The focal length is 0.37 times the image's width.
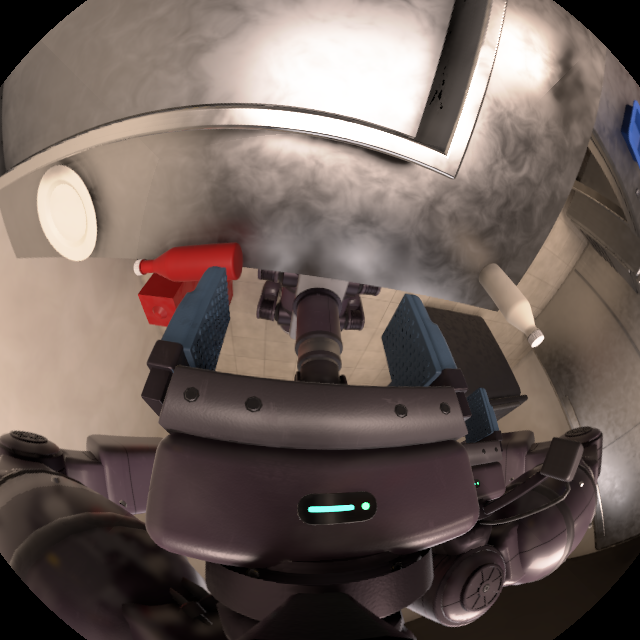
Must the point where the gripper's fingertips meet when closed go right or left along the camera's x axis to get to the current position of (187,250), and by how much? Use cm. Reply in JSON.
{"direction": "left", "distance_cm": 23.7}

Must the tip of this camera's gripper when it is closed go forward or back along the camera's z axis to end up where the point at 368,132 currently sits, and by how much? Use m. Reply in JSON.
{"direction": "forward", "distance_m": 0.069}

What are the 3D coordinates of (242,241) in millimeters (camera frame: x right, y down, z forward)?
(-147, -149, 419)

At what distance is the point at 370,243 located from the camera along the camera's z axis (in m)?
0.432

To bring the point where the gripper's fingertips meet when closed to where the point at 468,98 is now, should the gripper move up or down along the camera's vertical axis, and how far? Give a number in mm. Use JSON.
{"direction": "up", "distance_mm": 250}

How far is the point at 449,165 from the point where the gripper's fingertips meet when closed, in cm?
25.9

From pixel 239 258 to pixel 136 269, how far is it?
0.762 feet

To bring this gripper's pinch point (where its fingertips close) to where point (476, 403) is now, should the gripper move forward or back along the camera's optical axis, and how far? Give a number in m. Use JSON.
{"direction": "forward", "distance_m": 0.068}

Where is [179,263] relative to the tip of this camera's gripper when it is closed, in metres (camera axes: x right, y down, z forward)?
(-0.250, -0.094, 0.240)

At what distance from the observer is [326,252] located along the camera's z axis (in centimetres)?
44.5

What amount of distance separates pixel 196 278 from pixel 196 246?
0.059m

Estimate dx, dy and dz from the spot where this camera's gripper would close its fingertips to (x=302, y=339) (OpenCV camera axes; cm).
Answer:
(-5.2, 7.0, 62.7)

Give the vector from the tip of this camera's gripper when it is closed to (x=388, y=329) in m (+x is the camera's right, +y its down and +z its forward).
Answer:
(0.045, 0.014, 0.010)

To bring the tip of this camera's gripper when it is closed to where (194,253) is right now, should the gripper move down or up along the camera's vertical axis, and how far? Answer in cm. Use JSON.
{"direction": "up", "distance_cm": 11.0}

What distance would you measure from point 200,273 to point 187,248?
0.057 meters

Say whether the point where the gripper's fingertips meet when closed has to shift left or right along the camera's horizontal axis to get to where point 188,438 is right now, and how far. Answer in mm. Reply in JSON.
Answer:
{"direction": "left", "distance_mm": 30}

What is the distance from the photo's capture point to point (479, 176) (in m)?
0.318

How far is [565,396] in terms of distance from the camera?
1.351 meters

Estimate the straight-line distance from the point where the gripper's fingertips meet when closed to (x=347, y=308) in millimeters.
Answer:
1002

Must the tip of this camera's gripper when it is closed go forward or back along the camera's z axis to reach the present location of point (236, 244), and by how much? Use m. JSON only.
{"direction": "forward", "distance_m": 0.261}
